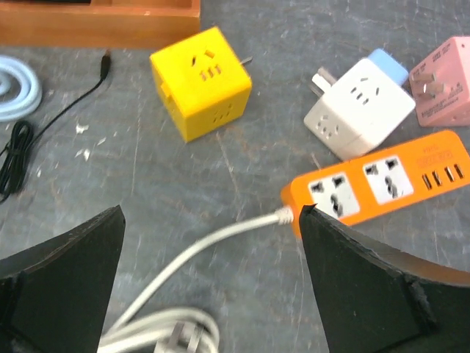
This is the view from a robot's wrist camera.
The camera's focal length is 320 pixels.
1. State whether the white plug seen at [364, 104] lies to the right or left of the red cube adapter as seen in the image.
left
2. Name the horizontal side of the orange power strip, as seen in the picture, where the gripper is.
left
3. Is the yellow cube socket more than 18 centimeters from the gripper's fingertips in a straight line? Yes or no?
no
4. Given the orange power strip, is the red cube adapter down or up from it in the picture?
up
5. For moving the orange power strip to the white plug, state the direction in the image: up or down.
up
